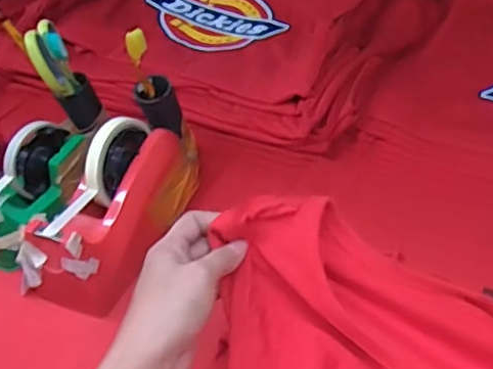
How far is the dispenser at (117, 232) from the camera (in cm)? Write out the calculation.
Endpoints: (173, 132), (44, 299)
Real span ≈ 20.3 cm
Span in the image = √((173 − 44)² + (299 − 132)²) = 211 px
Focal length ≈ 590 px
Depth = focal length × real span / span in the image = 590 × 20.3 / 211 = 56.8 cm
